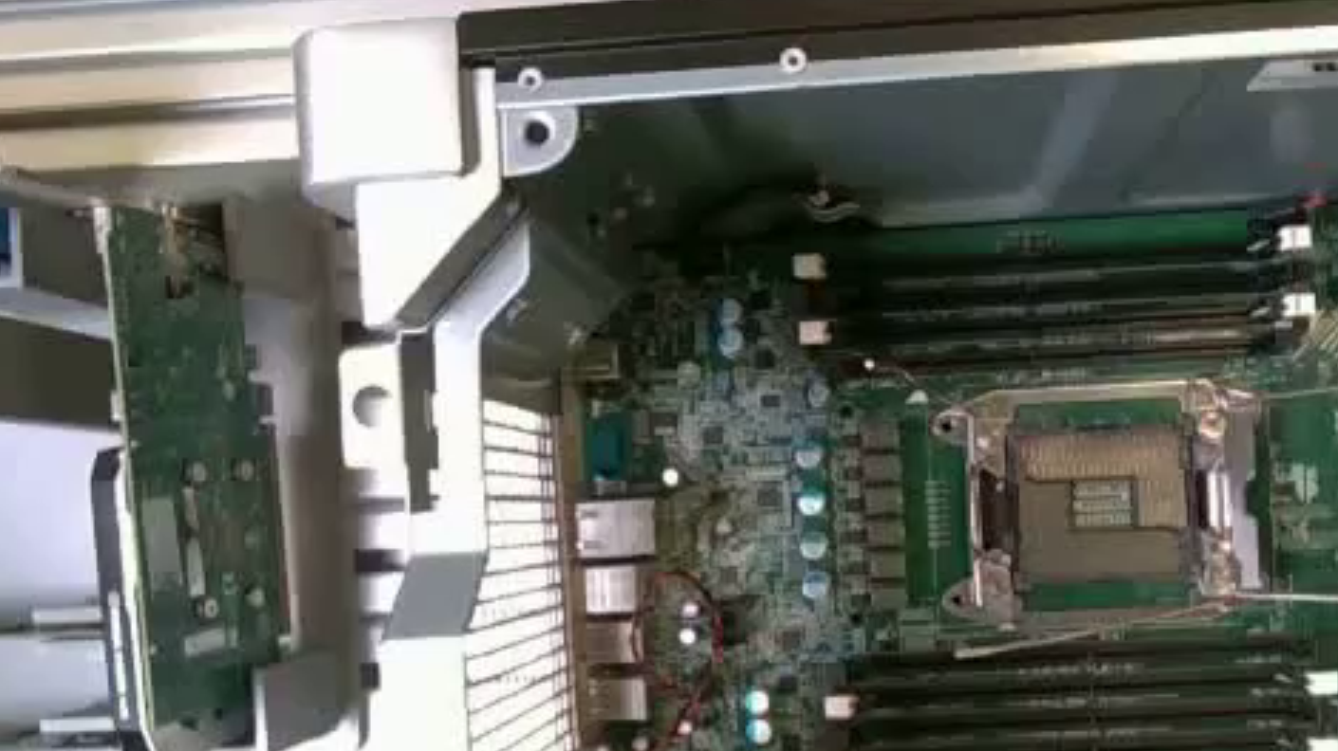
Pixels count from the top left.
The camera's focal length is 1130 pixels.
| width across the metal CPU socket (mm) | 55 |
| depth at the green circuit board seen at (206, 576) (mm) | 335 |
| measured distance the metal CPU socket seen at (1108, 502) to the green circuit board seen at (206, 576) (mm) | 277 |
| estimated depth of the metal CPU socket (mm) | 354 |
